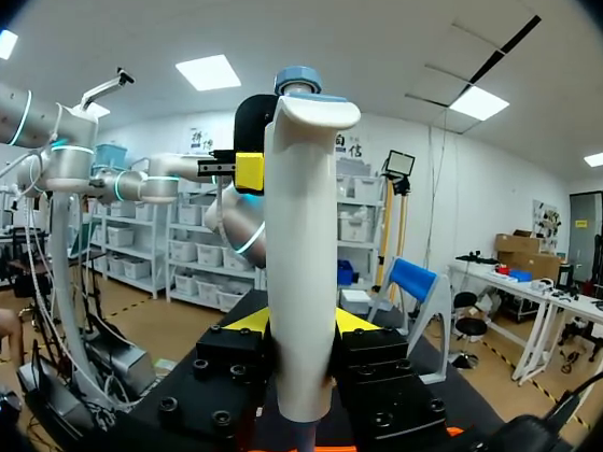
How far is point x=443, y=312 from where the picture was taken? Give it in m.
0.37m

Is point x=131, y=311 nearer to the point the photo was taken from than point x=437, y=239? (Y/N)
Y

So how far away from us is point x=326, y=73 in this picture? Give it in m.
1.94m

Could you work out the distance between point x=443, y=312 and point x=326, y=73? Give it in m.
2.34m

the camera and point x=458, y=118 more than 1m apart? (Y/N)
Y

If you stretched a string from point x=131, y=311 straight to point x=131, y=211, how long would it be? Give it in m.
1.53m

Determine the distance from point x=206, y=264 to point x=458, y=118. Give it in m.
3.61m

